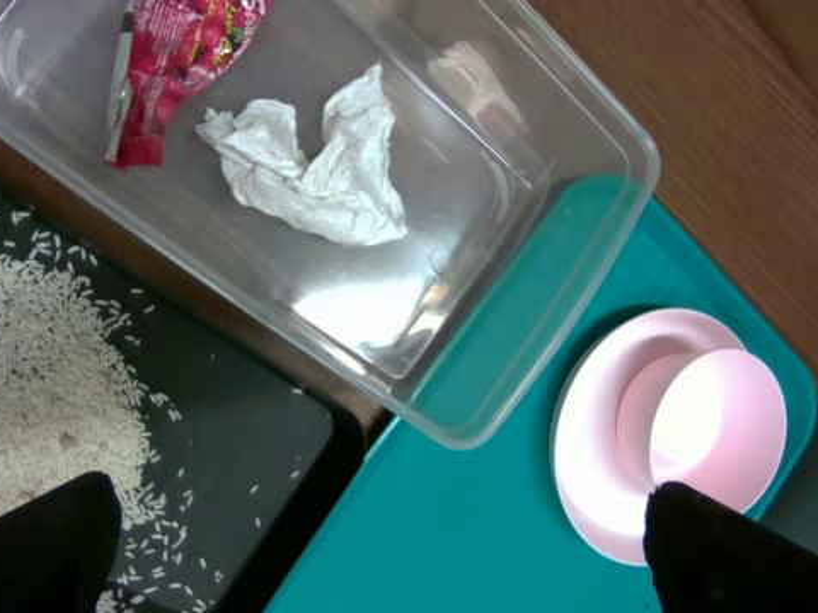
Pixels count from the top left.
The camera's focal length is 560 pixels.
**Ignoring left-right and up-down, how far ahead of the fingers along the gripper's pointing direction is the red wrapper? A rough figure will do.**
9 in

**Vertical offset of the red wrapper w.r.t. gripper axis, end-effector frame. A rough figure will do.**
Up 3 in

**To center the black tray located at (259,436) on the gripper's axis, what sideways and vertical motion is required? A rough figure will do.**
Left 3 in and down 6 in

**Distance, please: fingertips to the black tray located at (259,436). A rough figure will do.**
10 in

